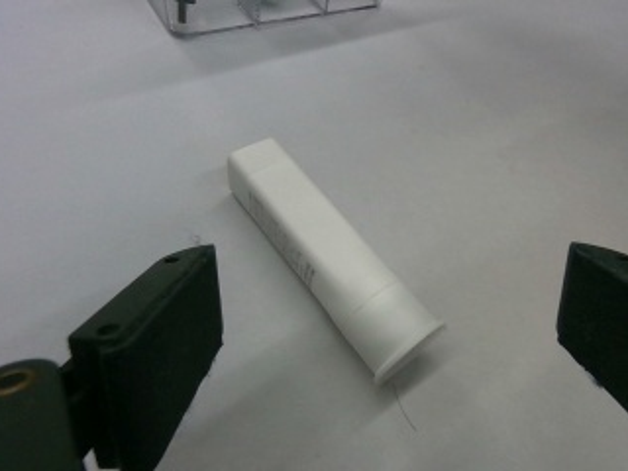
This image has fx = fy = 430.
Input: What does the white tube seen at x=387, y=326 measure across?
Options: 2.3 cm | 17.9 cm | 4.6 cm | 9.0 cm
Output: 2.3 cm
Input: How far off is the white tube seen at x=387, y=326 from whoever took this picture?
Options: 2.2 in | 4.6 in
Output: 4.6 in
